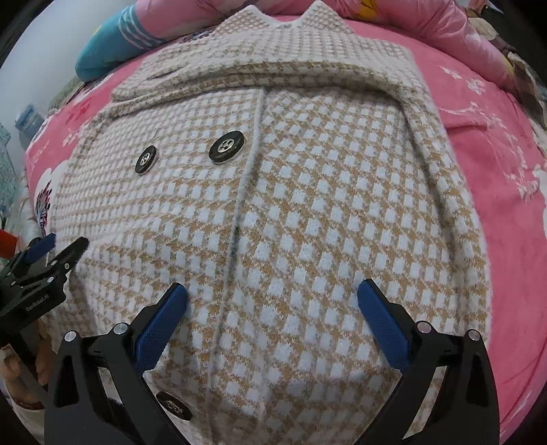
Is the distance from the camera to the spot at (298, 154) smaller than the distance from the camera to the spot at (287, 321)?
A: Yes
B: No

B

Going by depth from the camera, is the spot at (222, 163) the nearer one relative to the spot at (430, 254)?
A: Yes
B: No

B

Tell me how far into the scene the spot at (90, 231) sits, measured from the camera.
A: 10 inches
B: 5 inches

B

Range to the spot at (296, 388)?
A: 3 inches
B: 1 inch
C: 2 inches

A

